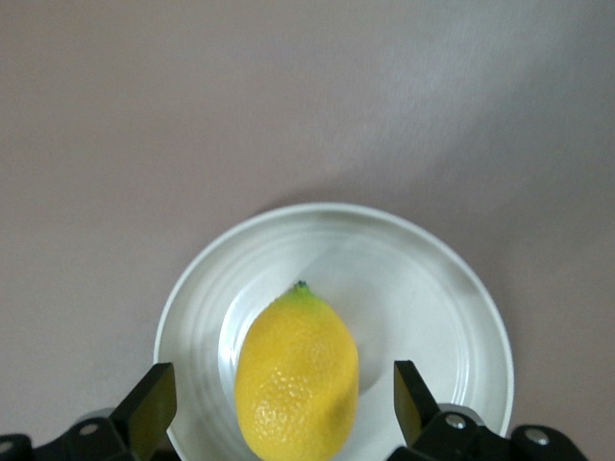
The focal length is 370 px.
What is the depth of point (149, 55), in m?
0.222
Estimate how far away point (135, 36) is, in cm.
22.2
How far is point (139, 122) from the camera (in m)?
0.228
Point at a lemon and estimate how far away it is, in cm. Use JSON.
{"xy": [298, 367], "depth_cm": 17.4}
